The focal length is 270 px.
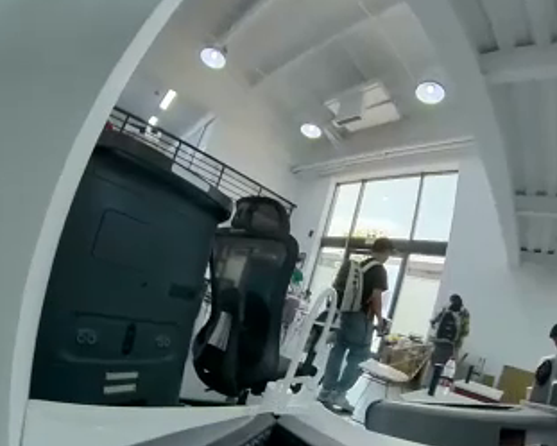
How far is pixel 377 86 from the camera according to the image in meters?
5.079

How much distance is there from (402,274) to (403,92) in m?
3.841

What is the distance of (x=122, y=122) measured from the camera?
5160 millimetres

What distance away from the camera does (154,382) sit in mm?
665

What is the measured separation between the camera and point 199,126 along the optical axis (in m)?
6.341

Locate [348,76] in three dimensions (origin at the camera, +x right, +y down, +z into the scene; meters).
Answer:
(1.453, -3.168, 5.541)

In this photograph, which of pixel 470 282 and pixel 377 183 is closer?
pixel 470 282

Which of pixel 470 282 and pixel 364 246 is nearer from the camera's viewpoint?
pixel 470 282

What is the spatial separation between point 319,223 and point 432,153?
3.146m

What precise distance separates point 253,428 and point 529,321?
17.464 ft

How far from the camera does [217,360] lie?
1003 millimetres

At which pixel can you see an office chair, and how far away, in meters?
(248,287), 1.069 meters

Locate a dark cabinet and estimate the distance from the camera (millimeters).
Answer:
(126, 300), 605 millimeters

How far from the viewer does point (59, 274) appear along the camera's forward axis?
19.15 inches

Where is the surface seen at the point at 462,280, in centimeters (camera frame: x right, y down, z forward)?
(332.8, 90.7, 422.5)

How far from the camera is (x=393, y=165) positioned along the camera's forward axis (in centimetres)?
609.2

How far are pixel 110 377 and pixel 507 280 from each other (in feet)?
17.647

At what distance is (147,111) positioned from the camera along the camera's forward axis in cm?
572.3
